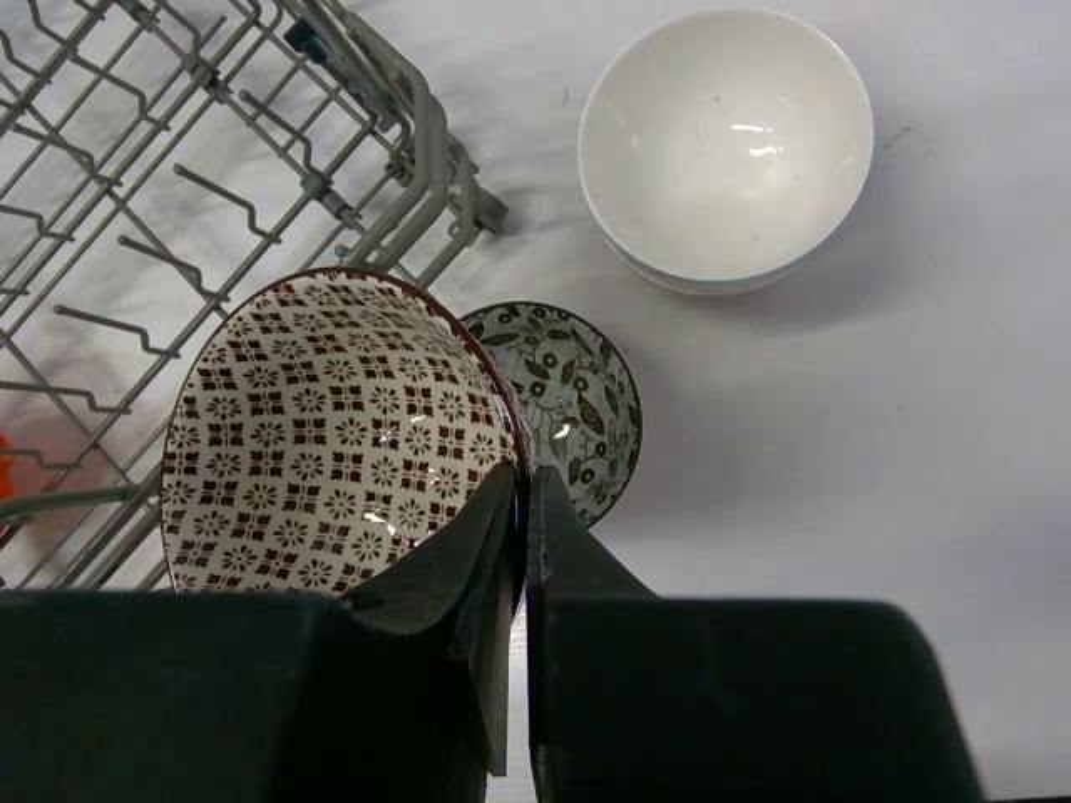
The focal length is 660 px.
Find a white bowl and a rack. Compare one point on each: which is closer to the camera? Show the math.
White bowl: at (727, 129), depth ≈ 30.5 cm
Rack: at (198, 154), depth ≈ 41.2 cm
Comparison: 30.5 < 41.2
Closer: white bowl
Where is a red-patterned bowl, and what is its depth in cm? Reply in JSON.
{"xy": [343, 414], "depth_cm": 20.9}
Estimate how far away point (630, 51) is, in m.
0.278
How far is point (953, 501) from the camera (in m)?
0.327
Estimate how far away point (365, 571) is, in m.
0.205
